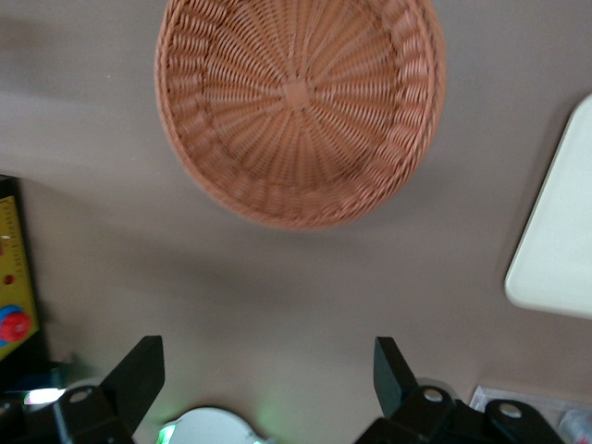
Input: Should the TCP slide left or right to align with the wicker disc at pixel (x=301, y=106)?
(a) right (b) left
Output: a
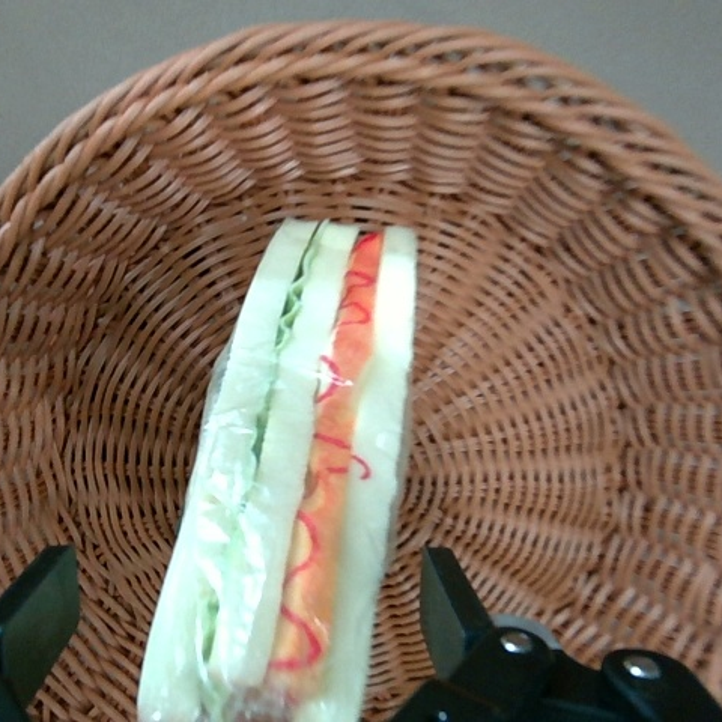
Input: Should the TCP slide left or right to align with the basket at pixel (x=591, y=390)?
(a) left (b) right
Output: b
